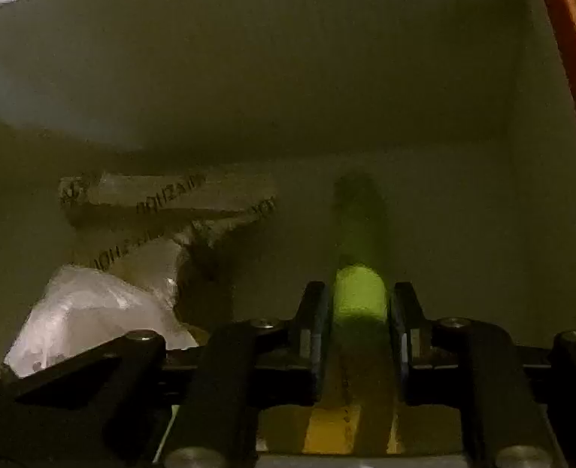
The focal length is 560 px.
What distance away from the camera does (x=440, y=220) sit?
0.686ft

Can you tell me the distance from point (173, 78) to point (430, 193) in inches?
4.19

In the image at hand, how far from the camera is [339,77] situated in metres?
0.185

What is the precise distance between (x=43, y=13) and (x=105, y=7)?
23 millimetres

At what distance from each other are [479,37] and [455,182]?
0.066 m

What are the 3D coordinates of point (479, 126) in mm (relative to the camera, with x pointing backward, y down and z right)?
(-206, -41, 74)

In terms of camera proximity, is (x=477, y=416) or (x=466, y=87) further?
(x=466, y=87)

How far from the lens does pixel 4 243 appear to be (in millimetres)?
251

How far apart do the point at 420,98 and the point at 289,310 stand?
9.2 centimetres

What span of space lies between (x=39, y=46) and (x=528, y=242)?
0.187 m

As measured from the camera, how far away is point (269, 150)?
0.226 meters

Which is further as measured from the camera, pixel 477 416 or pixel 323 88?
pixel 323 88

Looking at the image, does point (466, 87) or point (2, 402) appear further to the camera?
point (466, 87)

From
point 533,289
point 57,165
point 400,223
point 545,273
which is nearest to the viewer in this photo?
point 545,273

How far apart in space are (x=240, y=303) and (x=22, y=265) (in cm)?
10.9

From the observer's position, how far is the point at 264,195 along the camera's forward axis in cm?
20.4

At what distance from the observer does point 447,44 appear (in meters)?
0.168

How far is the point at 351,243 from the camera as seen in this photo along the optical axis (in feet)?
0.490

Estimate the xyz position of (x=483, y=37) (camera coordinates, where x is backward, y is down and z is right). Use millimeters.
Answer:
(-162, -62, 62)

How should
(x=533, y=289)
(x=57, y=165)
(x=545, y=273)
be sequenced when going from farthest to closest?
(x=57, y=165) > (x=533, y=289) > (x=545, y=273)

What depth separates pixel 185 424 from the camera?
6.8cm

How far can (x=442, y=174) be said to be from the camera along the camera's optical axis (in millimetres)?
215

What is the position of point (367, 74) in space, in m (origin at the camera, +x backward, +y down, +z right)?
(-0.183, -0.054, 0.026)
